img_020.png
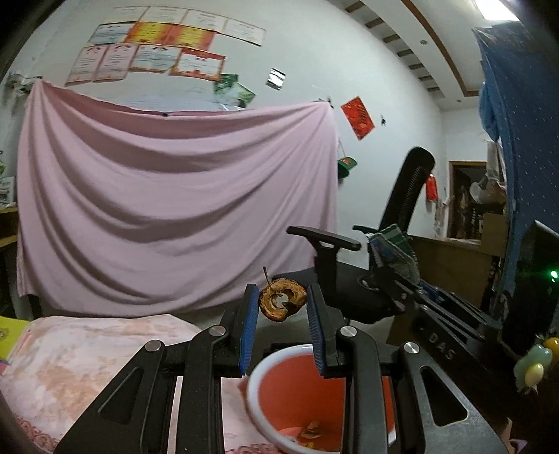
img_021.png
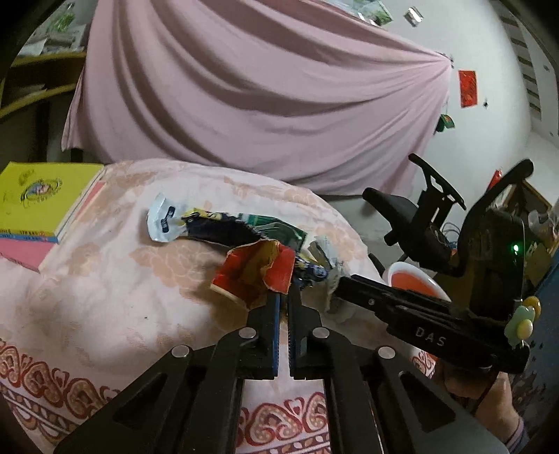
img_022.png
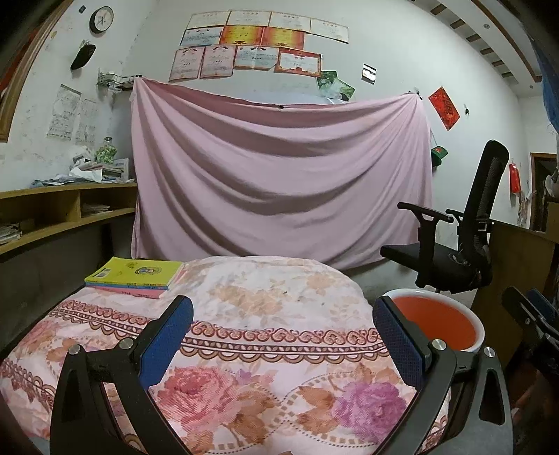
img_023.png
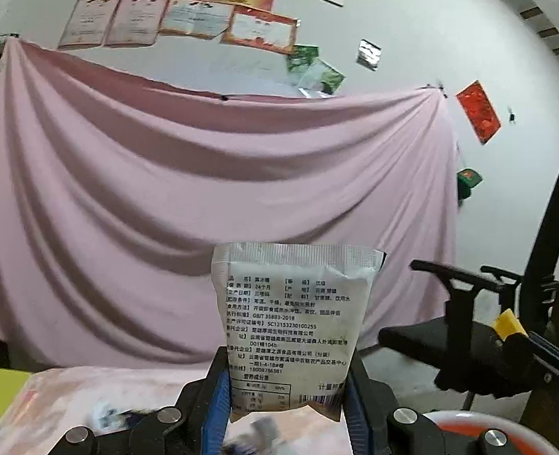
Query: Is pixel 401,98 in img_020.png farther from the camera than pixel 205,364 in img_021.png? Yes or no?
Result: yes
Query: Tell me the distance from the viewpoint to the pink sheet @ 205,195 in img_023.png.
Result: roughly 3.3 feet
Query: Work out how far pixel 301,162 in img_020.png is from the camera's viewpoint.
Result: roughly 3.9 feet
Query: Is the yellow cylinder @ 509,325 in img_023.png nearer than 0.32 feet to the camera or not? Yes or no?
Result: no
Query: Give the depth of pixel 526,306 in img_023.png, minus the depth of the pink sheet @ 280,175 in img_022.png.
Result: -1.9 feet
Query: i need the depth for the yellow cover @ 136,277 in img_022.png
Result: roughly 1.1 feet
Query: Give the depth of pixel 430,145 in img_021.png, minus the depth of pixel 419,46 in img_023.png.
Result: -0.8 feet
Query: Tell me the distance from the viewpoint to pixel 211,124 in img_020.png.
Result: roughly 3.0 feet
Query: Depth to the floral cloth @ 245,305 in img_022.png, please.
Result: roughly 1.1 feet
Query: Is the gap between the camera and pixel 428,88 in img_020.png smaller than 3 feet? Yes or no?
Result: no
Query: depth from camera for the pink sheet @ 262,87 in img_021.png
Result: roughly 2.3 feet
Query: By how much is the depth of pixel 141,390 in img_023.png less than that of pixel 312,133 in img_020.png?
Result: 3.1 feet
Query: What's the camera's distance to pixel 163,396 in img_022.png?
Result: roughly 0.5 feet
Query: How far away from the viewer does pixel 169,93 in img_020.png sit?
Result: roughly 2.6 feet
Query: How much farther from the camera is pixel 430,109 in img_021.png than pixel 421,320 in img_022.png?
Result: 1.4 feet
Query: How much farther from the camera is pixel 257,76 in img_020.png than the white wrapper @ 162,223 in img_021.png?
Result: 2.9 feet
